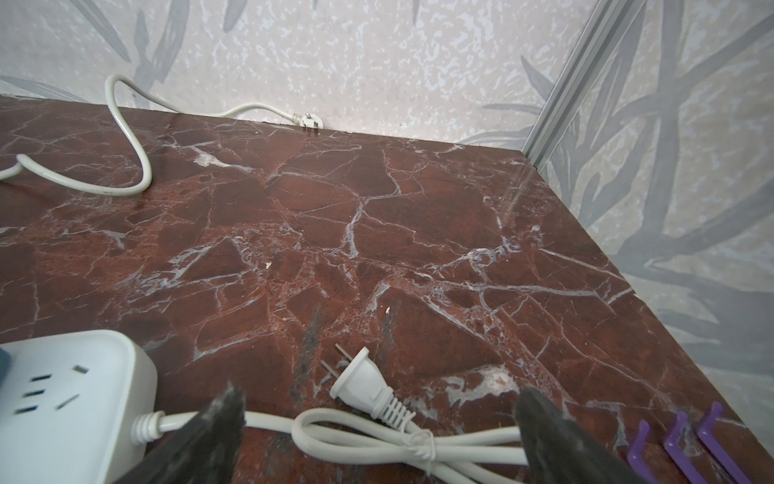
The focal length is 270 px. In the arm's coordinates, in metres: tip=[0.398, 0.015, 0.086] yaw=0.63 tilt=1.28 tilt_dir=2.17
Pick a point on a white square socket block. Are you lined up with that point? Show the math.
White square socket block: pixel (79, 385)
Going straight down, the gripper lands at: (358, 446)
Error right in the image ~ -0.135 m
Error up in the image ~ 0.018 m
Image right, in the arm's axes = (cos(yaw), sin(yaw)) = (cos(0.63), sin(0.63)) = (0.808, 0.589)
Image up, in the arm's axes = (-sin(yaw), cos(yaw)) = (-0.589, 0.808)
Move = error right * image right + error up * image up = -0.135 * (0.808, 0.589) + 0.018 * (-0.589, 0.808) = (-0.120, -0.065) m
Goal = tip + move = (0.398, 0.015) + (-0.120, -0.065) = (0.278, -0.050) m
Length of the move = sqrt((-0.120)**2 + (-0.065)**2) = 0.136 m
Lined up (within 0.02 m)? 0.136 >= 0.02, so no
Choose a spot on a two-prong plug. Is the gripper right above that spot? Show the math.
Two-prong plug: pixel (361, 387)
Going straight down, the gripper lands at: (358, 446)
Error right in the image ~ 0.001 m
Error up in the image ~ 0.028 m
Image right, in the arm's axes = (cos(yaw), sin(yaw)) = (cos(0.63), sin(0.63)) = (0.808, 0.589)
Image up, in the arm's axes = (-sin(yaw), cos(yaw)) = (-0.589, 0.808)
Move = error right * image right + error up * image up = 0.001 * (0.808, 0.589) + 0.028 * (-0.589, 0.808) = (-0.016, 0.023) m
Goal = tip + move = (0.398, 0.015) + (-0.016, 0.023) = (0.382, 0.038) m
Length of the move = sqrt((-0.016)**2 + 0.023**2) = 0.028 m
Lined up (within 0.02 m)? 0.028 >= 0.02, so no
